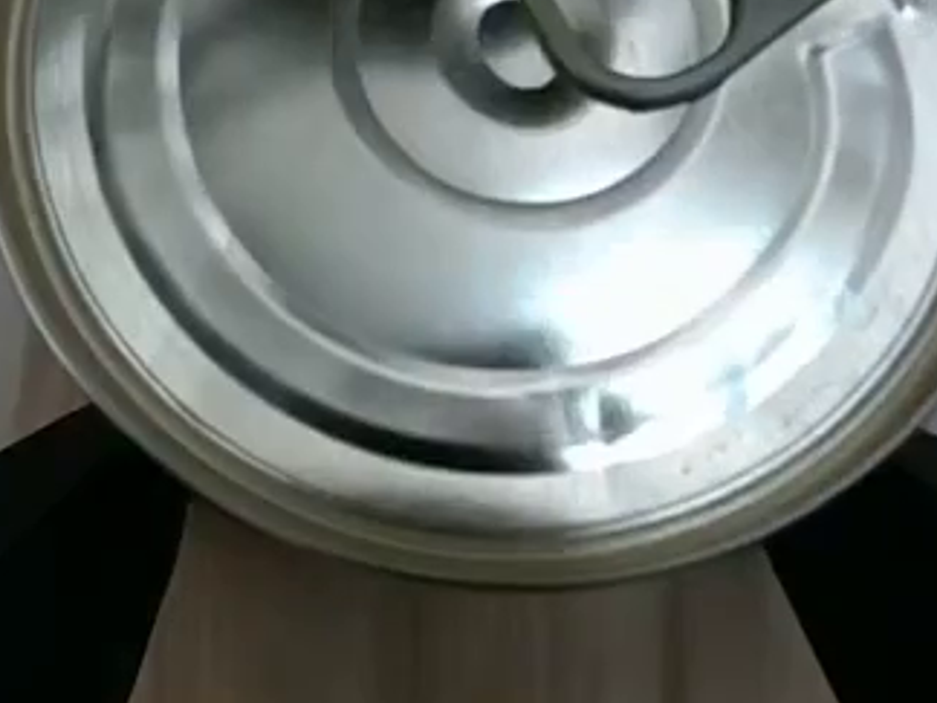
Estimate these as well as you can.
how far from the can near (510, 108) are the gripper tips right now
Report lengths in inches.
=> 1.8
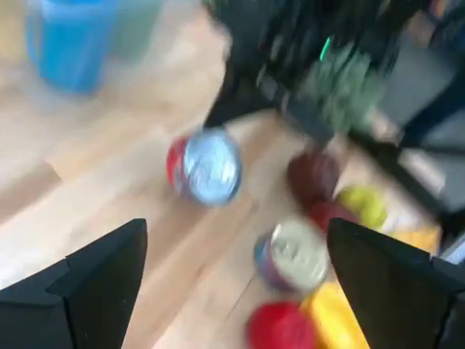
how far from the can near (206, 168) are the gripper tips right now
Report lengths in inches.
=> 9.0
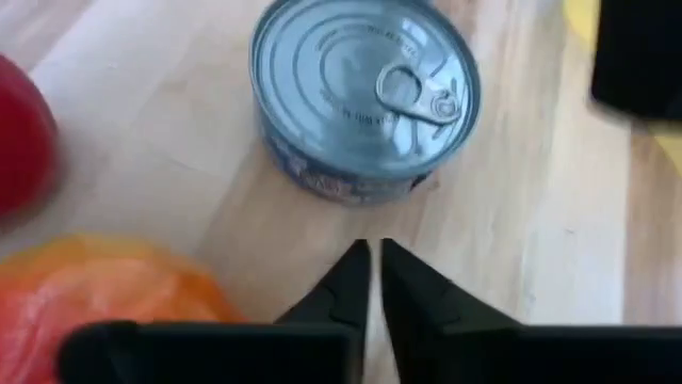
how far from the can are the gripper tips right now
Report lengths in inches.
=> 1.9
